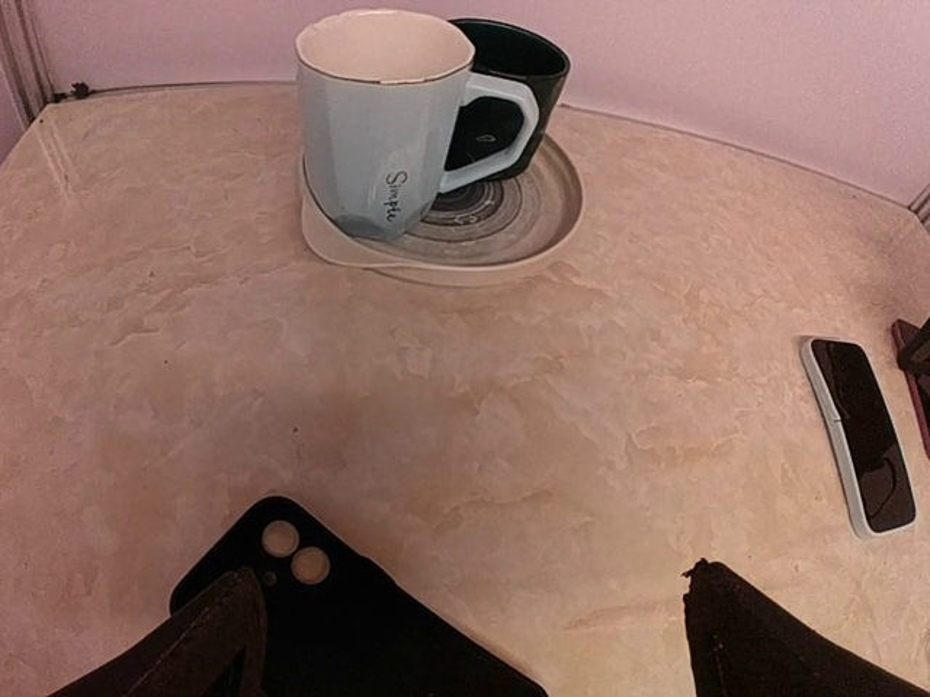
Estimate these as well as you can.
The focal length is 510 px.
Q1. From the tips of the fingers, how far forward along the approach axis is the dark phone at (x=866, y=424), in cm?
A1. 16.6 cm

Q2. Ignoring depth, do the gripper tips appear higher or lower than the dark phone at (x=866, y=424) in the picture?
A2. lower

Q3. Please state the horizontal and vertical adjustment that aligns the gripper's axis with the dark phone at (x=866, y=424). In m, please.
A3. 0.281 m to the right, 0.084 m down

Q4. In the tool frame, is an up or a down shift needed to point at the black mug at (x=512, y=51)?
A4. up

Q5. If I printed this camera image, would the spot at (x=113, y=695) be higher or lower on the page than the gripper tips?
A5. lower

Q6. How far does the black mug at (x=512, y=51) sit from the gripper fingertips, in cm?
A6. 33.4 cm

